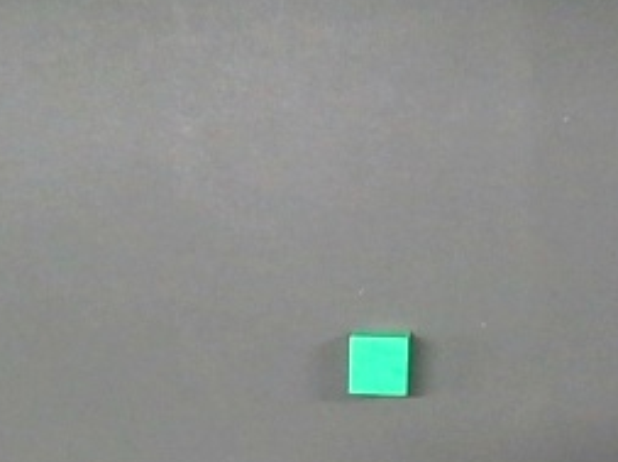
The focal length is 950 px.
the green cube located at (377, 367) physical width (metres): 0.039
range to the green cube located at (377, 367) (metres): 0.577
